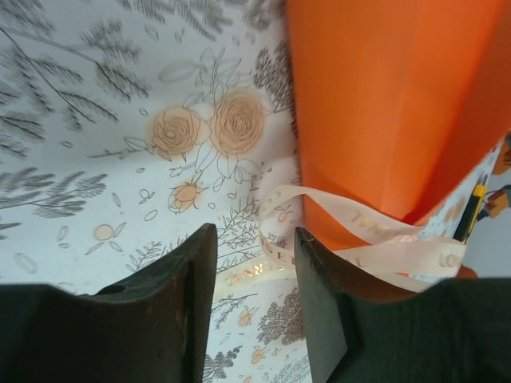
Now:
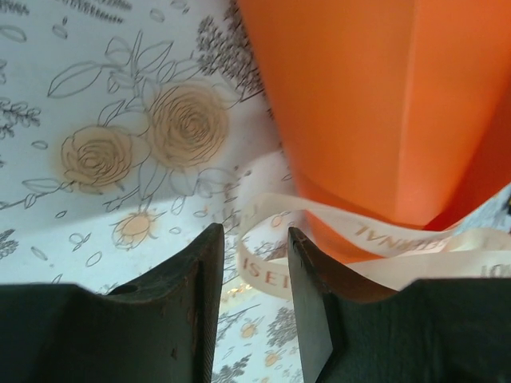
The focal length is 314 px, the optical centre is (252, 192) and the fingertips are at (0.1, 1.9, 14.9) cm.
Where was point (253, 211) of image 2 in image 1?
[269, 202]
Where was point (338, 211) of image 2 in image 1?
[338, 198]
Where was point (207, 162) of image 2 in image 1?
[245, 153]
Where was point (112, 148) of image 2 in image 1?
[187, 126]
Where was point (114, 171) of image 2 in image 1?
[183, 145]
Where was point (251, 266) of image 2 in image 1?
[266, 245]
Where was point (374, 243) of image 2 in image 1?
[364, 230]
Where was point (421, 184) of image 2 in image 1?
[401, 181]
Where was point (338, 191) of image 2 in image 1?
[341, 182]
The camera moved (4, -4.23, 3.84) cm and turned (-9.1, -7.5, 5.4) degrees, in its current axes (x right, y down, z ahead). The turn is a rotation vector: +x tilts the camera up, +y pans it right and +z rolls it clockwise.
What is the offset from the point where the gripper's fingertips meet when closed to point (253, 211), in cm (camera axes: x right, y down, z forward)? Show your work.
Same point in image 1: (269, 202)
Lens distortion: small
Corrected for the turn = (269, 202) rotated by (9.1, 7.5, -5.4) degrees = (310, 148)
Shift in y = 148 - 211 = -63 px
Pixels from centre = 148 - 192 = -44 px
Depth = (focal length * move down - pixels from centre * move ahead) / shift = (314 * (-4.23) - (-44) * 3.84) / (-63) = (-1328.22 - (-168.96)) / (-63) = -1159.26 / (-63) = 18.4 cm
Right of the camera = (x - centre x) * depth / focal length = (253 - 252) * 18.4 / 314 = 0.1 cm
Down from the camera = (y - centre y) * depth / focal length = (211 - 192) * 18.4 / 314 = 1.1 cm
Offset = (right, down, depth) - fingertips = (0.1, 1.1, 18.4) - (0.1, 1.9, 14.9) = (0.0, -0.8, 3.5) cm
If I closed now, would that point be between the fingertips? no
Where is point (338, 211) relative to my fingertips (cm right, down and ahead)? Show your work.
Same point in image 1: (338, 198)
Lens distortion: small
Corrected for the turn = (338, 198) rotated by (9.1, 7.5, -5.4) degrees = (383, 136)
Shift in y = 136 - 211 = -75 px
Pixels from centre = 136 - 192 = -56 px
Depth = (focal length * move down - pixels from centre * move ahead) / shift = (314 * (-4.23) - (-56) * 3.84) / (-75) = (-1328.22 - (-215.04)) / (-75) = -1113.18 / (-75) = 14.8 cm
Right of the camera = (x - centre x) * depth / focal length = (338 - 252) * 14.8 / 314 = 4.1 cm
Down from the camera = (y - centre y) * depth / focal length = (211 - 192) * 14.8 / 314 = 0.9 cm
Offset = (right, down, depth) - fingertips = (4.1, 0.9, 14.8) - (0.1, 1.9, 14.9) = (4.0, -1.0, -0.1) cm
If I closed now, would that point be between the fingertips? maybe
